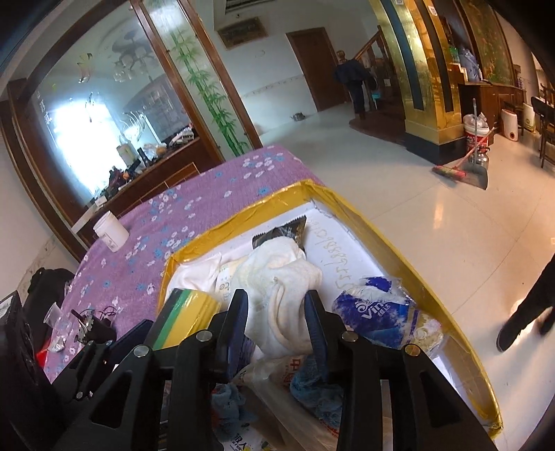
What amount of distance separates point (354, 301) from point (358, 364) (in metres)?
0.088

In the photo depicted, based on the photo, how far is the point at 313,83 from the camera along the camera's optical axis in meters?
3.693

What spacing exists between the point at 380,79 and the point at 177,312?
146.02 inches

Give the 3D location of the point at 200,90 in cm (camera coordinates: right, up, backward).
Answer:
(-44.7, 90.4, -100.8)

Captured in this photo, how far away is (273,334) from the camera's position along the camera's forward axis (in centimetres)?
11.6

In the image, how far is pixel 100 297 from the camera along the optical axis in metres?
0.382

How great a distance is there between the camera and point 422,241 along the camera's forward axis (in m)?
1.025

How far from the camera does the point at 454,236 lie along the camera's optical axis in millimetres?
932

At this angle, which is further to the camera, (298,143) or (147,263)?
(298,143)

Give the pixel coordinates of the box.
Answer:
(389, 239)

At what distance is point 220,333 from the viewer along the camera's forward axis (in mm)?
84

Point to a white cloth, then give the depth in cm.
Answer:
(284, 288), 12.9 cm

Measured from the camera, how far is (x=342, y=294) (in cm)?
15.6

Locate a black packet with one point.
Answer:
[283,232]

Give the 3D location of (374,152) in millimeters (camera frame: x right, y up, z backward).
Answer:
(1060, 909, -1927)

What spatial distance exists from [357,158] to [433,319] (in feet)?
7.260

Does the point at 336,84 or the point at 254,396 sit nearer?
the point at 254,396

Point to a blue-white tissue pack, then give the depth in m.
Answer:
[378, 317], 0.120 m

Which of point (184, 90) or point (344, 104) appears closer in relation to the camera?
point (184, 90)

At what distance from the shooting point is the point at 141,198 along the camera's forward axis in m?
1.125

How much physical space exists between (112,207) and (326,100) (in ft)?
15.362
